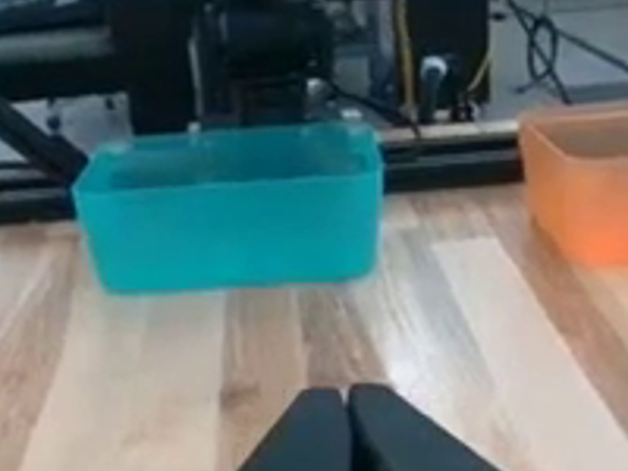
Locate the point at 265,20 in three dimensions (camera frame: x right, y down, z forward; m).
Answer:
(-0.034, -0.146, 0.698)

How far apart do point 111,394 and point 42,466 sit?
0.066 metres

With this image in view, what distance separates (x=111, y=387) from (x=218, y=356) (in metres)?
0.060

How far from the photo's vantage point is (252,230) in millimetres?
608

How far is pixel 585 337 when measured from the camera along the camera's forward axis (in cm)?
53.1

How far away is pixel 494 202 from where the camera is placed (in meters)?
0.736

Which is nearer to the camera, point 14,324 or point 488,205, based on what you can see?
point 14,324

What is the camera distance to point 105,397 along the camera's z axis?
0.497 m

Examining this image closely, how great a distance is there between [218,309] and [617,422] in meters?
0.234

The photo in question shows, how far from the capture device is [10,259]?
689 mm

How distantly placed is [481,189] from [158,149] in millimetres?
238

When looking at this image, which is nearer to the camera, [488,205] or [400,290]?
[400,290]

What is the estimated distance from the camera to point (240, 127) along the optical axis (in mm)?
718

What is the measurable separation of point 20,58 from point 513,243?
66.4 centimetres

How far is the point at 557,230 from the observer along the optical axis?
2.130 feet

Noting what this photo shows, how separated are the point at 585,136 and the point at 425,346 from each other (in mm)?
258

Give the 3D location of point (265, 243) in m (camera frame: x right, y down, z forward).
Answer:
(-0.030, 0.005, 0.610)

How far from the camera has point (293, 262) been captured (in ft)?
2.019

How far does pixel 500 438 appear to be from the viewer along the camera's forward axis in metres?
0.445

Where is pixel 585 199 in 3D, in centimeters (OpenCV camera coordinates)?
(15.5, -2.0, 60.0)
